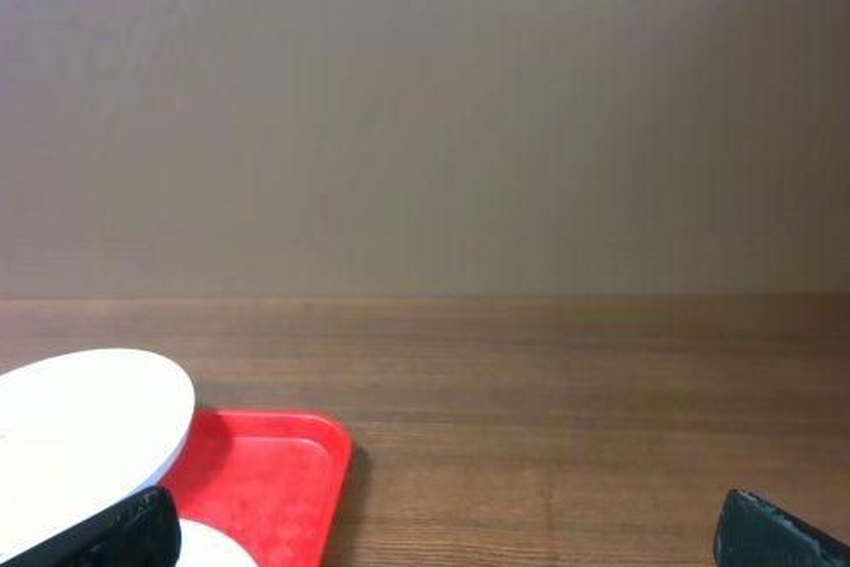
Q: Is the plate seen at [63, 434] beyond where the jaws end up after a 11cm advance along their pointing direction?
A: Yes.
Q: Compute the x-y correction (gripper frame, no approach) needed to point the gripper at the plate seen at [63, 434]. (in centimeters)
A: Left by 27.1cm / down by 17.1cm.
